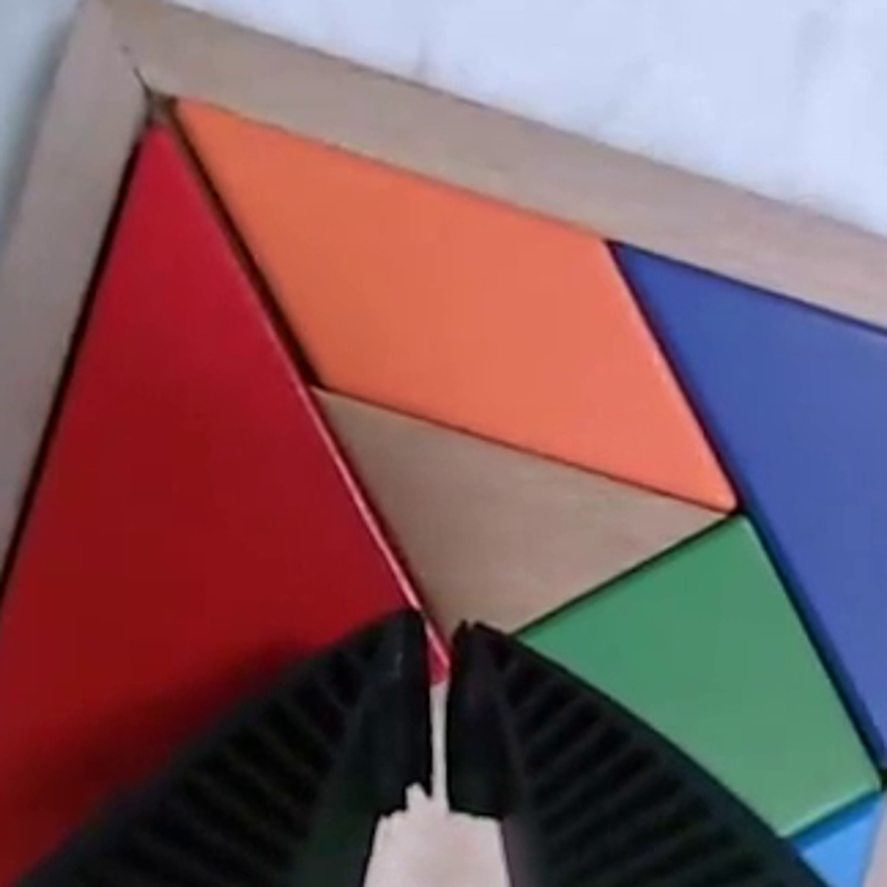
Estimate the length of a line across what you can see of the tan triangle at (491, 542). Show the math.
Physical size ≈ 1.9 cm
Endpoints: (467, 619), (520, 451)
Size in pixels = √((520 − 467)² + (619 − 451)²) = 176 px
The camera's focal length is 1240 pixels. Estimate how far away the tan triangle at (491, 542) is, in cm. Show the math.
Depth = focal length × physical size / size in pixels = 1240 × 1.9 / 176 = 13.4 cm
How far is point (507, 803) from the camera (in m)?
0.11
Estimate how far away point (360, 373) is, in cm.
13.6
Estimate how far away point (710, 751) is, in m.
0.14
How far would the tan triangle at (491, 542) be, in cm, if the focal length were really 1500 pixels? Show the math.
Depth = focal length × physical size / size in pixels = 1500 × 1.9 / 176 = 16.2 cm
